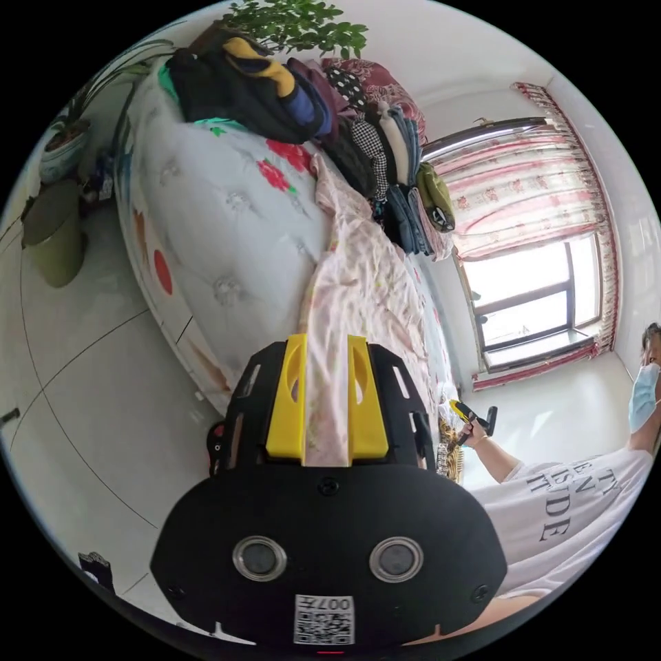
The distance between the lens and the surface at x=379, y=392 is 82 mm.
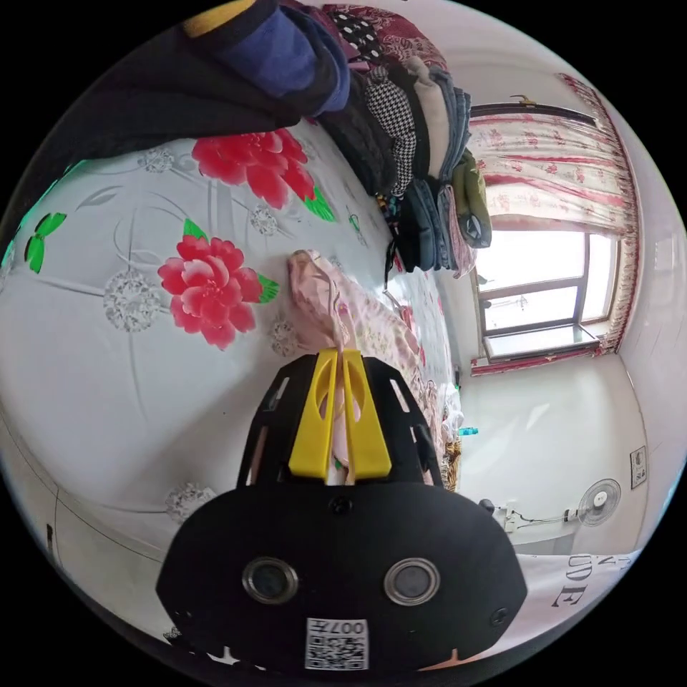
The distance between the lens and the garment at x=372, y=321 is 312 mm.
